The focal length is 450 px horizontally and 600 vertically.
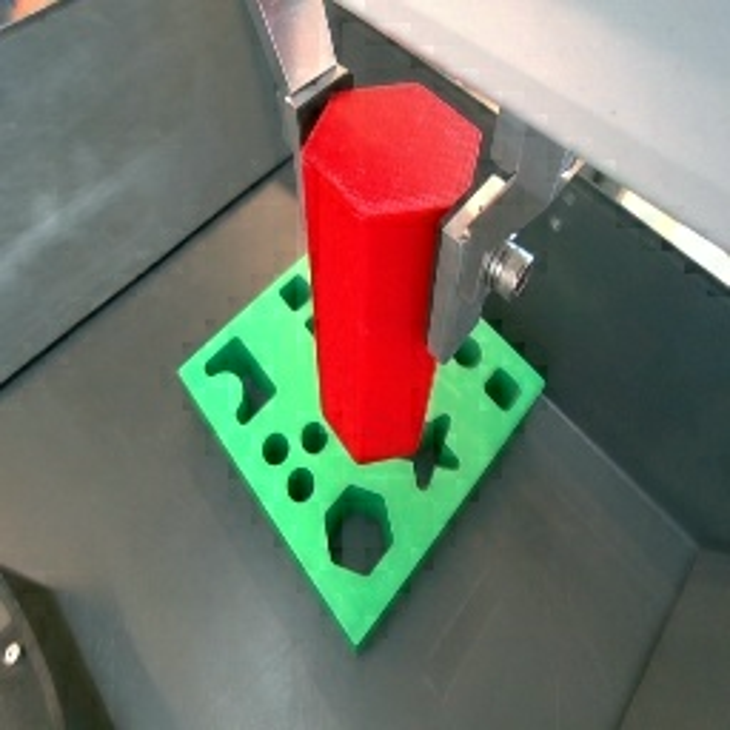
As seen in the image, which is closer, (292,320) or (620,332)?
(620,332)

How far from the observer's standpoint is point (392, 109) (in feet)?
0.430

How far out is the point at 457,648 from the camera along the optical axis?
0.343 meters

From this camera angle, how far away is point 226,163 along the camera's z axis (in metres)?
0.538

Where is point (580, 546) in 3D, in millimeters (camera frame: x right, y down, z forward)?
(190, 116, 377)

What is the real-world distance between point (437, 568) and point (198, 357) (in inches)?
9.67

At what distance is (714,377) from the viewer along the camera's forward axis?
310 millimetres

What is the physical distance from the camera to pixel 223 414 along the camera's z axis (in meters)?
0.368

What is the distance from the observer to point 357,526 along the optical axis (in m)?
0.376

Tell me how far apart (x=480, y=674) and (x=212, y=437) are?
27.1 centimetres

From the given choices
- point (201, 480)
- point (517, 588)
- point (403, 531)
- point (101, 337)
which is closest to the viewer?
point (403, 531)

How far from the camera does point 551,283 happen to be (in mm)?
376

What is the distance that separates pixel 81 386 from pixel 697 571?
56.3 centimetres

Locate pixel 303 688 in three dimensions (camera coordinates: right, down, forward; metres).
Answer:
(-0.040, 0.182, 0.331)

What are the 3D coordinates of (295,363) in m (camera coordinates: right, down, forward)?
(-0.054, -0.001, 0.390)

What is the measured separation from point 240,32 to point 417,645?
52.0 cm

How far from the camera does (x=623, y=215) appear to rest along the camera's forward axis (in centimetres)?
30.9

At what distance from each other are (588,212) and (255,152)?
0.398m

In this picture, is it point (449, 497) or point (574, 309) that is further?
point (574, 309)

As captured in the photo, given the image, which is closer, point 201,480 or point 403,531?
point 403,531

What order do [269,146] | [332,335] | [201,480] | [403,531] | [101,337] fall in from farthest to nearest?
1. [269,146]
2. [101,337]
3. [201,480]
4. [403,531]
5. [332,335]

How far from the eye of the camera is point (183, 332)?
46.0 cm

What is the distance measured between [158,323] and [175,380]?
0.060 meters
